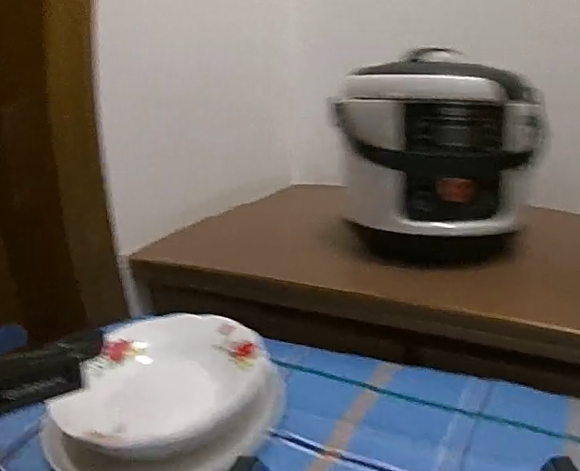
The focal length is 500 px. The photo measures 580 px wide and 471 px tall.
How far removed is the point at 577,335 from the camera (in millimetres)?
331

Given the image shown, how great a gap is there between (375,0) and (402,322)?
1.850 feet

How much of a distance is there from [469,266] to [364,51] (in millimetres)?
453

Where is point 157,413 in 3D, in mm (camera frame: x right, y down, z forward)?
(-107, 131, 355)

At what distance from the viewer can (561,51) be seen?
60.5 cm

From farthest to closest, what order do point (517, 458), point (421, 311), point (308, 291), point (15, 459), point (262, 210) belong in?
point (262, 210)
point (308, 291)
point (421, 311)
point (15, 459)
point (517, 458)

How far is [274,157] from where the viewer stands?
83.3 centimetres

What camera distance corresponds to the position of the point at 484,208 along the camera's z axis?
444mm

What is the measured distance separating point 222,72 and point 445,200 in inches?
16.17

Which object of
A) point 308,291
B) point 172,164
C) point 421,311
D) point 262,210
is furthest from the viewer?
point 262,210

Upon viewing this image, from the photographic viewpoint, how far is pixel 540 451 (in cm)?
26.7

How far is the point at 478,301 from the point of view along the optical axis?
394 millimetres

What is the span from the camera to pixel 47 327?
0.614 meters

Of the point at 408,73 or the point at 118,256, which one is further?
the point at 118,256

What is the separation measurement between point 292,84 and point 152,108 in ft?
1.042

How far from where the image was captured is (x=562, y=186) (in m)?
0.655

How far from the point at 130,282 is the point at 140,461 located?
0.336 metres

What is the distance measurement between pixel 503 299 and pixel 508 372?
0.066 meters

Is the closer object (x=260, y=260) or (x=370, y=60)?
(x=260, y=260)

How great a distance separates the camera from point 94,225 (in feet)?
1.786

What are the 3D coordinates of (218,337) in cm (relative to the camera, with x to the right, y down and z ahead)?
(-6.1, 8.3, 40.7)

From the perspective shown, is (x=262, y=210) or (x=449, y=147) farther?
(x=262, y=210)

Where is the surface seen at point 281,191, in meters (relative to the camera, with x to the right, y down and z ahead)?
(-0.016, -0.076, 0.846)
